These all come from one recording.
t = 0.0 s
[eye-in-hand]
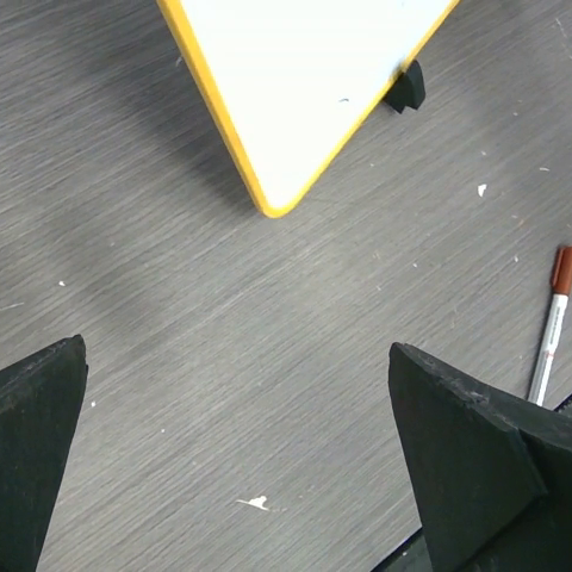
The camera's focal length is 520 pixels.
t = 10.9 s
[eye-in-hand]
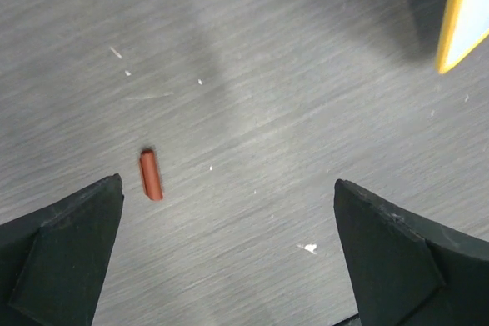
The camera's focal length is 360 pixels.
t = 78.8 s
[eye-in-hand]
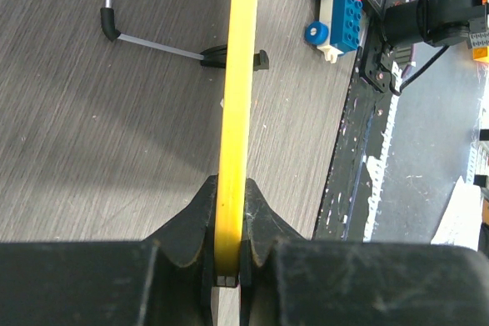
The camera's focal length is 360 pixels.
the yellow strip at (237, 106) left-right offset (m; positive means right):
0.003
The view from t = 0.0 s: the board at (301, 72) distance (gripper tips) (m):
0.159
